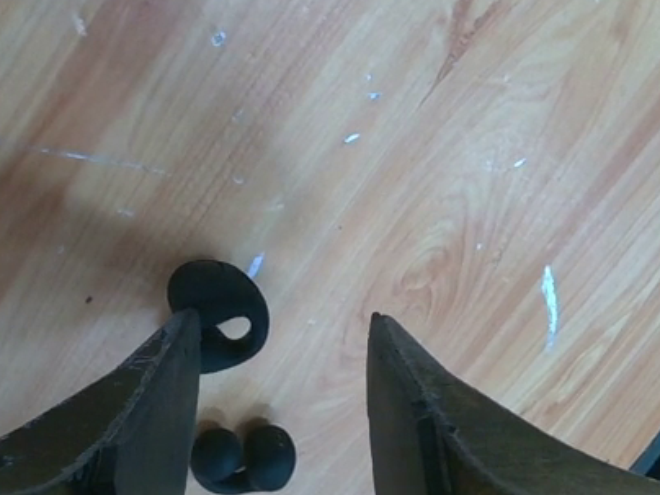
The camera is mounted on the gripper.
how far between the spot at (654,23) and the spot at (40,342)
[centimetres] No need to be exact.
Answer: 18cm
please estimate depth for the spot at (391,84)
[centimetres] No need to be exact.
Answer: 16cm
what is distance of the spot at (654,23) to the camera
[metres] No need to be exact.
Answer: 0.20m
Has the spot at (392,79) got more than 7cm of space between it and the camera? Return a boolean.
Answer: true
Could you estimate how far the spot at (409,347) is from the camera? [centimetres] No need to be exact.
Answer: 12cm
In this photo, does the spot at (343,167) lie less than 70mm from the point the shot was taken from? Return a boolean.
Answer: false
